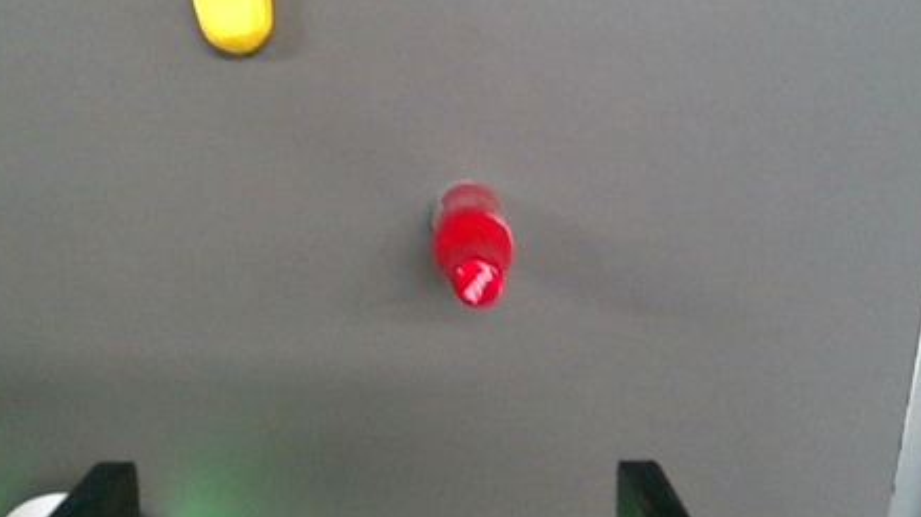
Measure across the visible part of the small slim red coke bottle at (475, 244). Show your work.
Physical size: about 4.8 cm
Endpoints: (434, 244), (512, 244)
Size in the image = 512 - 434 = 78 px
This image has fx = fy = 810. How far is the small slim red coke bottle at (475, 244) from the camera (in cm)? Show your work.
Depth = focal length * physical size / size in the image = 810 * 4.8 / 78 = 49.8 cm
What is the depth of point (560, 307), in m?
0.632
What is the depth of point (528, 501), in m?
0.662
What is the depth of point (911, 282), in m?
0.627
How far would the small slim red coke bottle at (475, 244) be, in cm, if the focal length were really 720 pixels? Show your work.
Depth = focal length * physical size / size in the image = 720 * 4.8 / 78 = 44.3 cm
